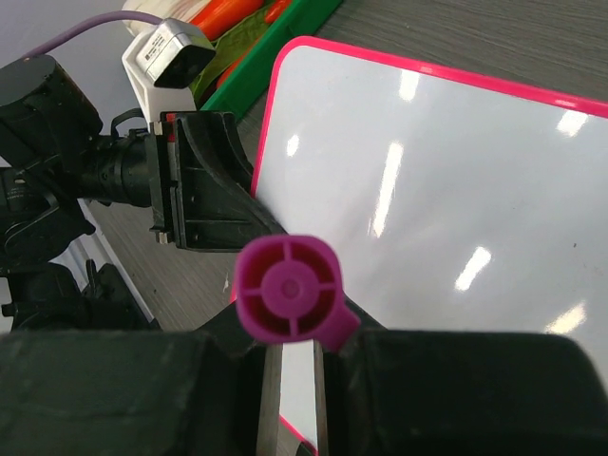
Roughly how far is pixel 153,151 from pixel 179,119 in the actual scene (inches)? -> ~1.1 inches
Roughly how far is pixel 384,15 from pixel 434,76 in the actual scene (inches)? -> ~13.3 inches
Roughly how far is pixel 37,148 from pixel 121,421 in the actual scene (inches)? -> ~11.6 inches
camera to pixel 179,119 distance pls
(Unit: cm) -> Depth: 24.6 centimetres.
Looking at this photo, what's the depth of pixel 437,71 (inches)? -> Estimated at 7.1 inches.
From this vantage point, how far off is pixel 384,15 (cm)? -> I'd say 45.9 centimetres.
